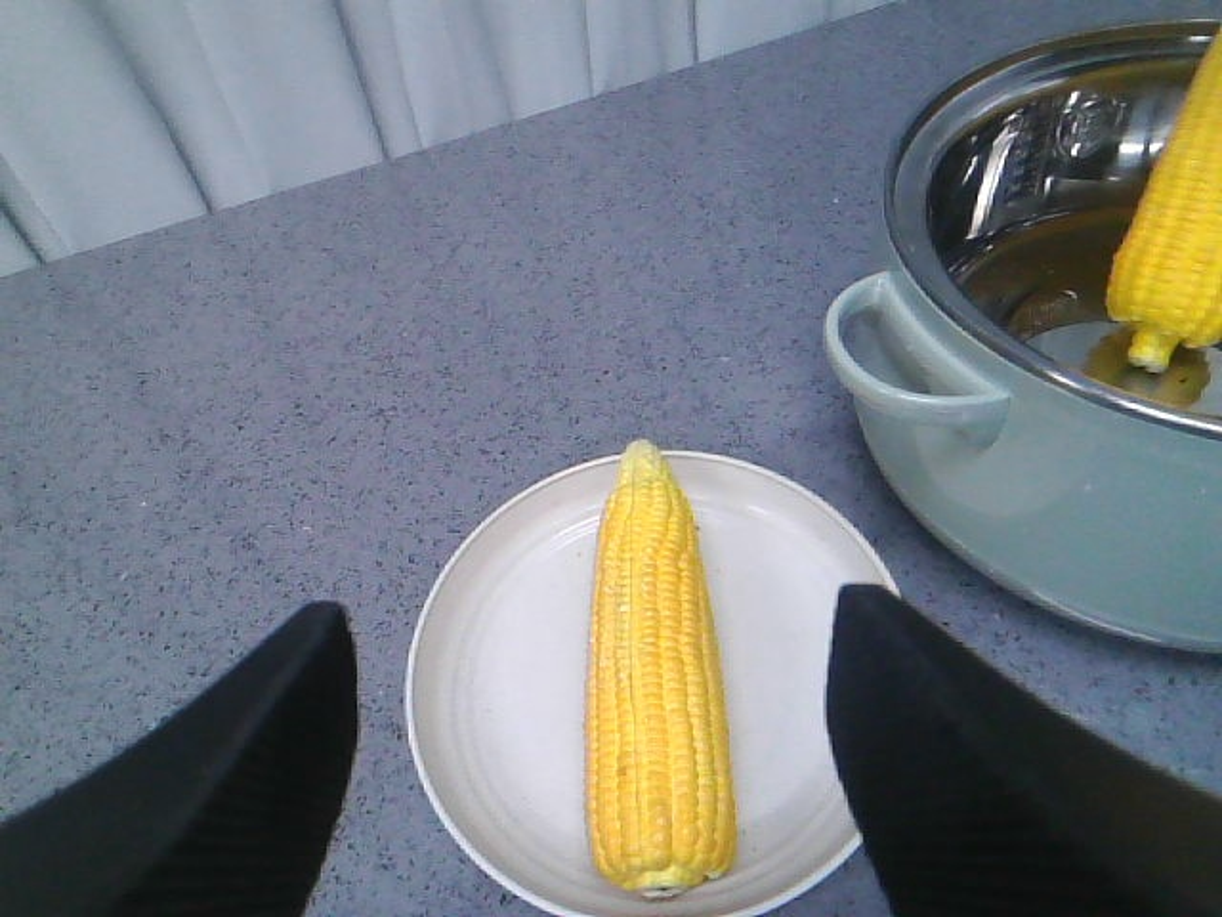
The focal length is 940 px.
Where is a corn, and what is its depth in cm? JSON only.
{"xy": [659, 791], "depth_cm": 31.0}
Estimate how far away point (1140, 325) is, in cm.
39.1
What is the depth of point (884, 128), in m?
0.625
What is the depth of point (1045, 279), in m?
0.461
